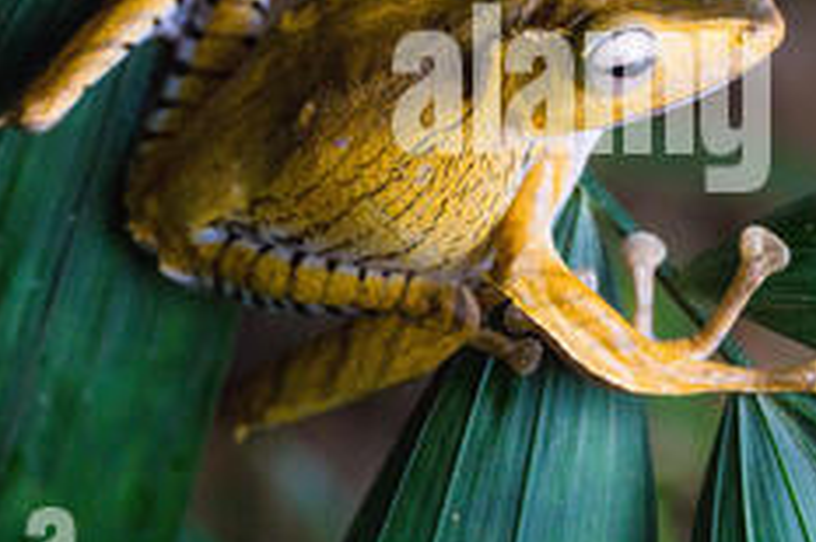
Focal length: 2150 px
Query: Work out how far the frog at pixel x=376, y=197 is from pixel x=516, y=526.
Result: Around 2.9 cm, point to point.
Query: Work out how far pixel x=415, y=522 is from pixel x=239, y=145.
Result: Around 3.4 cm, point to point.
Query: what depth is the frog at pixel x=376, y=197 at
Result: Depth: 17.0 cm.
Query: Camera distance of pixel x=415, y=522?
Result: Roughly 16.3 cm.
